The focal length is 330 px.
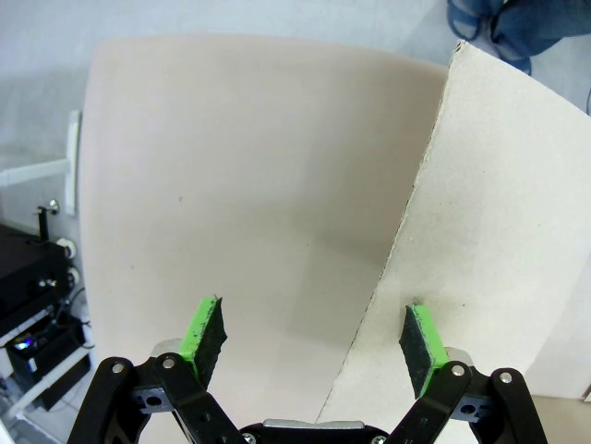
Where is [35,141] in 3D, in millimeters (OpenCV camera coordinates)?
(-1304, -430, 1279)

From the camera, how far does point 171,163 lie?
0.904ft

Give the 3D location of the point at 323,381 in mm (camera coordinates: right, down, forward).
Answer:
(28, 153, 307)

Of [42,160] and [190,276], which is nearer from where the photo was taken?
[190,276]

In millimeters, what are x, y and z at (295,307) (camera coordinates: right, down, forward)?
(0, 71, 290)

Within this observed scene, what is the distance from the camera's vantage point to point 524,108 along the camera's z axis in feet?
0.37

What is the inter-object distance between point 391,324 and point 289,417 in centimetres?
25.4

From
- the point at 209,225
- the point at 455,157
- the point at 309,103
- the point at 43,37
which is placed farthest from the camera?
the point at 43,37

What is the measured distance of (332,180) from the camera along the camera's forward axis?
0.26 meters

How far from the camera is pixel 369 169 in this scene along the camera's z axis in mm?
249

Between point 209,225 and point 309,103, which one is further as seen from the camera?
point 209,225

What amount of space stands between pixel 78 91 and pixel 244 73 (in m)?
1.39

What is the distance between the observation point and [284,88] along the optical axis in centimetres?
24.4

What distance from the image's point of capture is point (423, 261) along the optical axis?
0.442 feet

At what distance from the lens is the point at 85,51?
1127 mm

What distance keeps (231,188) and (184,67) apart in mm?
113

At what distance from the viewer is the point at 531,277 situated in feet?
0.43

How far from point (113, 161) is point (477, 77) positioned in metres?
0.30

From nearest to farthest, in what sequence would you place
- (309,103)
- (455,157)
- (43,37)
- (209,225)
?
(455,157), (309,103), (209,225), (43,37)

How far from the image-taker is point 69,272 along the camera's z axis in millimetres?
1330

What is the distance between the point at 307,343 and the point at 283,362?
0.110ft

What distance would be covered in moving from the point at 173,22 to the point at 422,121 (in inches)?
47.46

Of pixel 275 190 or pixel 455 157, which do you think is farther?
pixel 275 190
